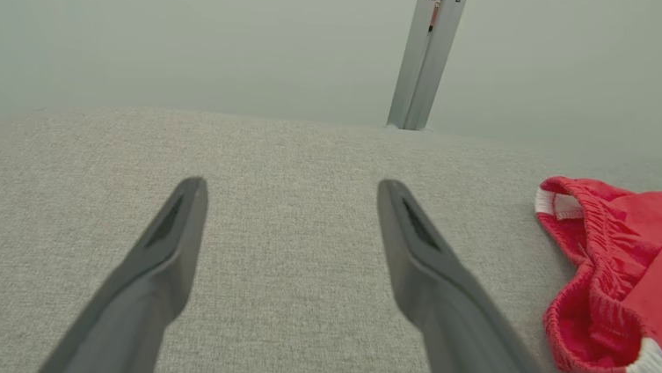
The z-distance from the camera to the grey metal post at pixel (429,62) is 75.9 cm.
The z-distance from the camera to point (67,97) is 72.3 cm.
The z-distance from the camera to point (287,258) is 27.6 cm.
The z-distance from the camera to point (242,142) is 39.6 cm.
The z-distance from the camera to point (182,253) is 8.2 cm.
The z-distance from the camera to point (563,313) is 25.4 cm.
